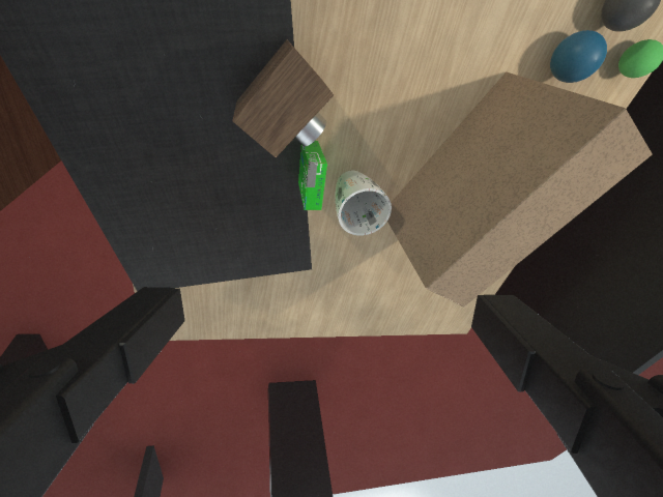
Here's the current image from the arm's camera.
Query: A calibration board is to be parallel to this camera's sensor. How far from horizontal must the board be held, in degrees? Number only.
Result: 40
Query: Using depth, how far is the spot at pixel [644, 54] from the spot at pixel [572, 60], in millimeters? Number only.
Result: 85
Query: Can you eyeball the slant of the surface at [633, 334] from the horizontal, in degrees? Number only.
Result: 90
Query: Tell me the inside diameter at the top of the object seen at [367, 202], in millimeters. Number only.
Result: 50
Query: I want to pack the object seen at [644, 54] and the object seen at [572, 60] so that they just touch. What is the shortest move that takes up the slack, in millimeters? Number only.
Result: 41
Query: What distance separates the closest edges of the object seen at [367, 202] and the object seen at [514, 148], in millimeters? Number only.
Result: 31
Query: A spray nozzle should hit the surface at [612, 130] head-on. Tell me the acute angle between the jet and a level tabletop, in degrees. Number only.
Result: 90
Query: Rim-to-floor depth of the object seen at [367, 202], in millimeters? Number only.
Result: 61
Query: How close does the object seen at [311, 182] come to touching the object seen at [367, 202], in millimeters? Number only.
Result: 16
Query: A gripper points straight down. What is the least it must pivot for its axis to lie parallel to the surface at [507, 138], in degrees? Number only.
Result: 0
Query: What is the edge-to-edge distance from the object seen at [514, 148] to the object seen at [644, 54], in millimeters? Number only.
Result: 81
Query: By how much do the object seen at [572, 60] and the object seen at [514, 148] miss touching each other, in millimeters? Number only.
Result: 23
